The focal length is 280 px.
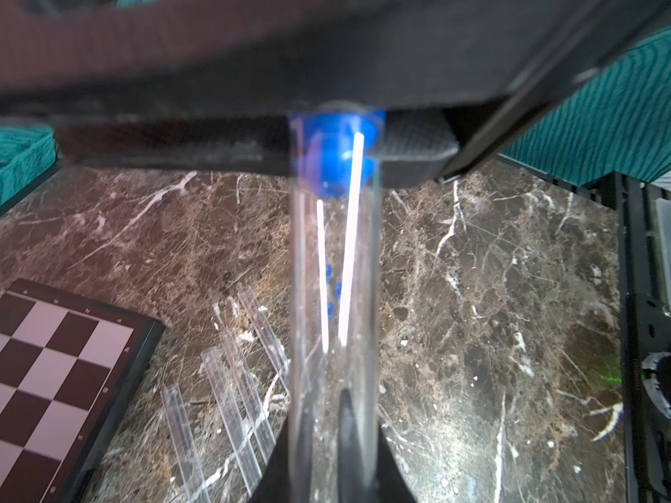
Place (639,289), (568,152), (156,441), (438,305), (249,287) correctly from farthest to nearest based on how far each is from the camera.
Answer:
(568,152) > (639,289) > (438,305) > (249,287) > (156,441)

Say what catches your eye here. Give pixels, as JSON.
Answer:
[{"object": "blue stopper", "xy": [336, 147]}, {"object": "clear test tube", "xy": [334, 261]}]

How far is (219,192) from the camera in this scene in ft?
1.207

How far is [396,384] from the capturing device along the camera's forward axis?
295mm

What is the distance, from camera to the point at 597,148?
18.20 inches

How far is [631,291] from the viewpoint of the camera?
378 mm

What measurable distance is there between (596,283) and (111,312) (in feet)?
1.837

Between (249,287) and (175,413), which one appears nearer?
(175,413)

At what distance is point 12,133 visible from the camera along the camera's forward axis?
328 mm

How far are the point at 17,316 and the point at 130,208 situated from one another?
0.145 m

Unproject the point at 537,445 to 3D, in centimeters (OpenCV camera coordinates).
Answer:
(19.7, 17.7, 28.8)

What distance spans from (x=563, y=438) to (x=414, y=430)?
0.151 meters

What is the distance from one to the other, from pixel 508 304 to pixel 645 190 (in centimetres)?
34.1

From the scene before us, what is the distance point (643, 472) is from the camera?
0.287m

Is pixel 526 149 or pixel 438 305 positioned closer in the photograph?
pixel 438 305

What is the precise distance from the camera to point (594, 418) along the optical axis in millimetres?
306

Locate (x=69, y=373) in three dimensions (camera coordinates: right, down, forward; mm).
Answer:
(-228, 98, 235)

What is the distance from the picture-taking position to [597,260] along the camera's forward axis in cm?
39.5
